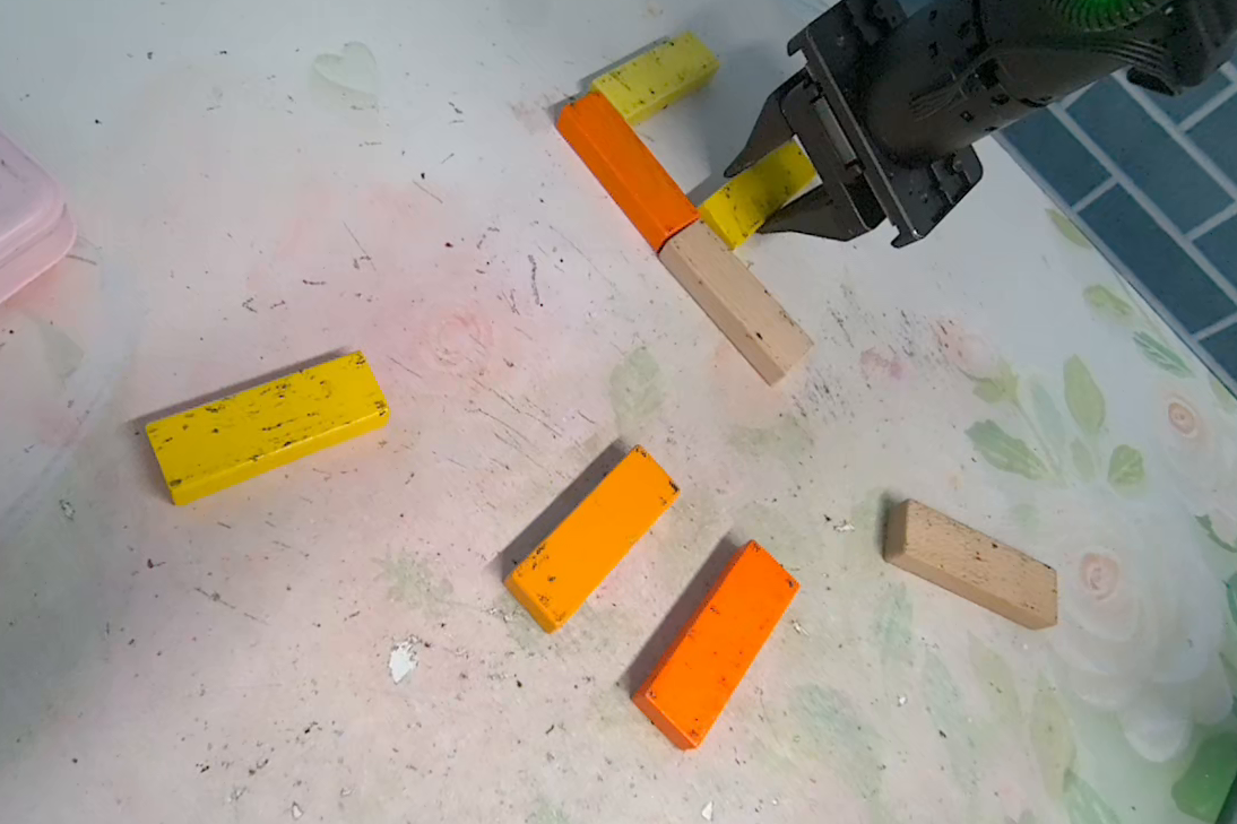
Set the gripper width for the loose block: how wide is it?

3.2 cm

Say which is nearer to the lens: the tan block or the loose block.

the loose block

Find the real distance, not the image one, between the loose block @ x=266, y=426 and the tan block @ x=735, y=304.

23.3 cm

Roughly how long would you say the loose block is?

8.7 cm

